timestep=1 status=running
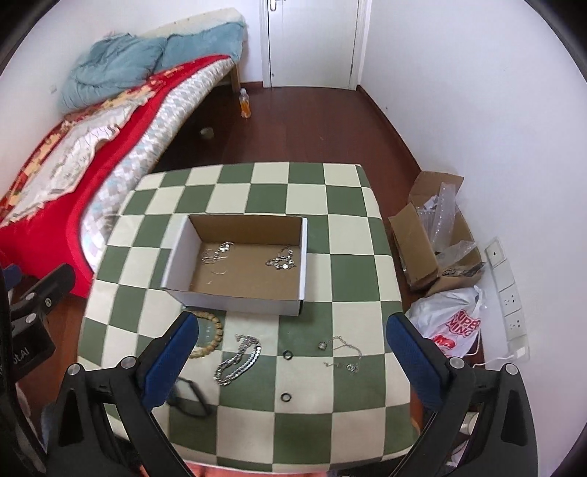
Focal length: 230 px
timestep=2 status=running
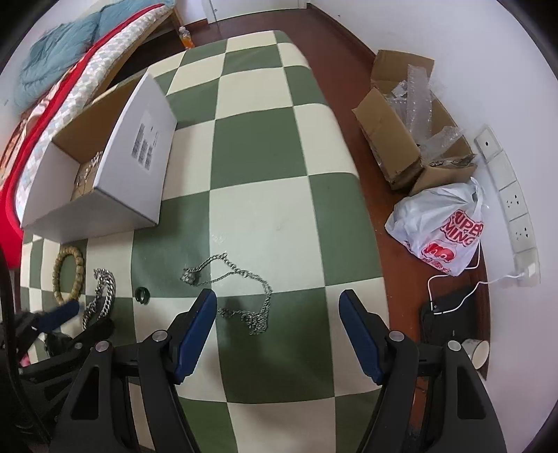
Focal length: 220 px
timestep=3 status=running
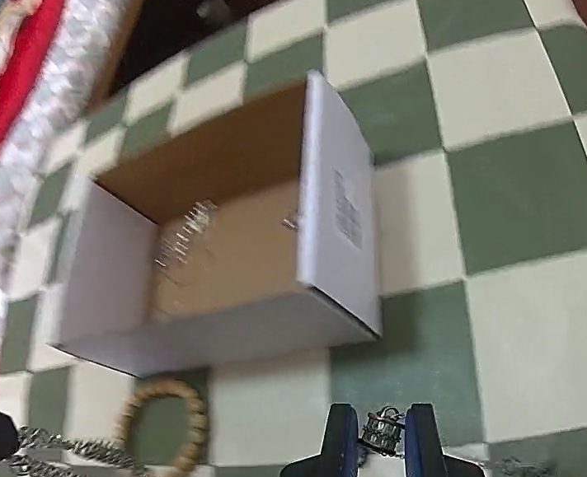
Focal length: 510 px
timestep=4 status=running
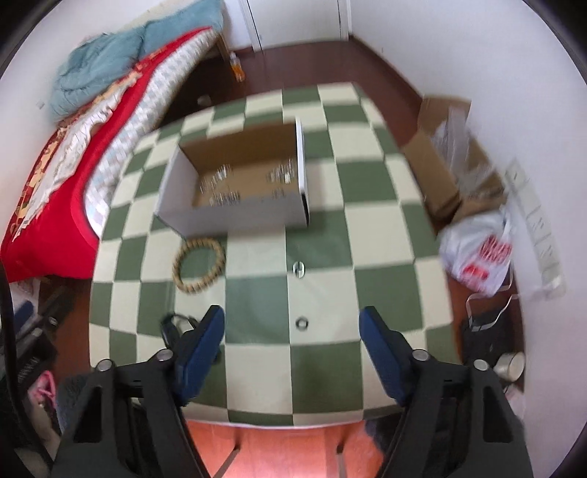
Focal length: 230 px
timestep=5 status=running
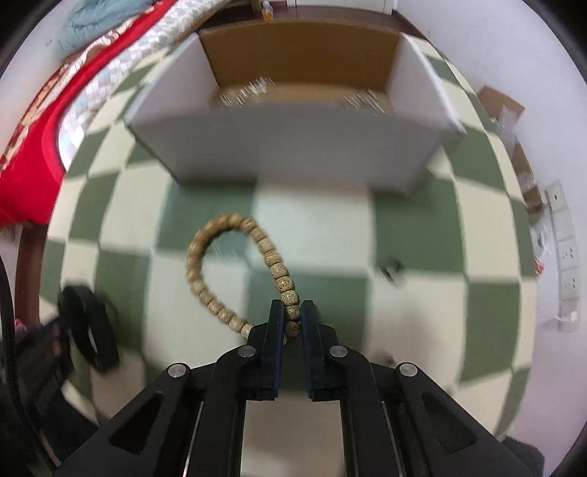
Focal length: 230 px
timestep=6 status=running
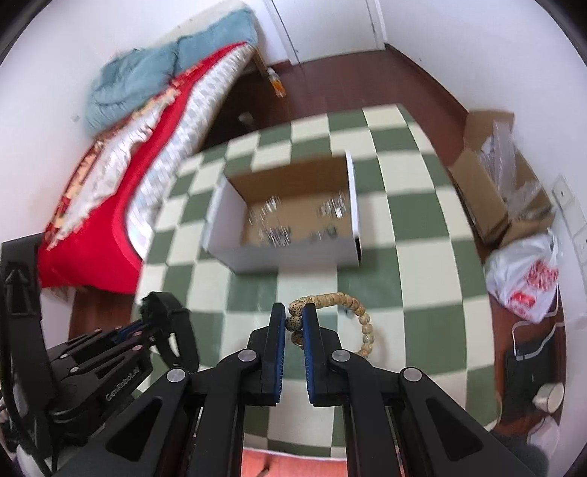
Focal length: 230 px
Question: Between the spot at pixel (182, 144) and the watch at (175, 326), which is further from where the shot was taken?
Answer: spot at pixel (182, 144)

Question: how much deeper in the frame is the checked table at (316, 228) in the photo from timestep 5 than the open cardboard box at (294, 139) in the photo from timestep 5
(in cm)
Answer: 3.4

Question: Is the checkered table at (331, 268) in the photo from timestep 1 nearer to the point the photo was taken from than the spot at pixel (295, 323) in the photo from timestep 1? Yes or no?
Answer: No

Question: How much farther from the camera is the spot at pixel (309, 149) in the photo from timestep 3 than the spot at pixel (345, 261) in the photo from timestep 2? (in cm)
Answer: 8.8

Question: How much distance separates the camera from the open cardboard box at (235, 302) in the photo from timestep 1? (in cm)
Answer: 27.0

